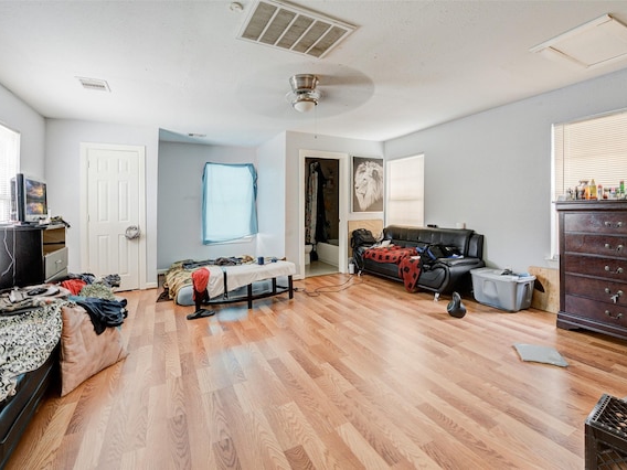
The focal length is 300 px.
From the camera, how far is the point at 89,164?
4.45 metres

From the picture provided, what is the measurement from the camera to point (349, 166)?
5771 mm

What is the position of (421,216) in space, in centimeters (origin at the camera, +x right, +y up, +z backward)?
(192, 33, -543)

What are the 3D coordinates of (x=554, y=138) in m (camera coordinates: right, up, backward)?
(2.80, 1.12, -3.54)

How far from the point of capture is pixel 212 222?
6254 mm

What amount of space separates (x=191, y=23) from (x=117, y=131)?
320 centimetres

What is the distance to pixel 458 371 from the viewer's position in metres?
2.32

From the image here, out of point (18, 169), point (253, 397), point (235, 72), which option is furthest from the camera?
point (18, 169)

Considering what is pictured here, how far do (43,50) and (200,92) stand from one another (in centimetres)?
133

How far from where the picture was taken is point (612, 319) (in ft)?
8.97

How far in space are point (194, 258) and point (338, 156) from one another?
3.53 m

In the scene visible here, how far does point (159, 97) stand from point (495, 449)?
4.31 metres

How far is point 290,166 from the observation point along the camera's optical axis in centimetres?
524

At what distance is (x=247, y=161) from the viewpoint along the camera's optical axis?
6580 mm

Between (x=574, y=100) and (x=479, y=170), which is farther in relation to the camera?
(x=479, y=170)

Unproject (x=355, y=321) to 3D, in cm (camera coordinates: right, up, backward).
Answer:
(47, -96, -338)

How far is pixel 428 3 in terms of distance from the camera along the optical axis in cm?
198

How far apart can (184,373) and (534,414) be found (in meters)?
2.35

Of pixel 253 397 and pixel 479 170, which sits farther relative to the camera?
pixel 479 170

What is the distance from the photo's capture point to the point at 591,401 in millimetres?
1943

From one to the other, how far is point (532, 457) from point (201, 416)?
1.78 meters

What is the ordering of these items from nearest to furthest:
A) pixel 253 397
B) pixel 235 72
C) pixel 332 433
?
1. pixel 332 433
2. pixel 253 397
3. pixel 235 72
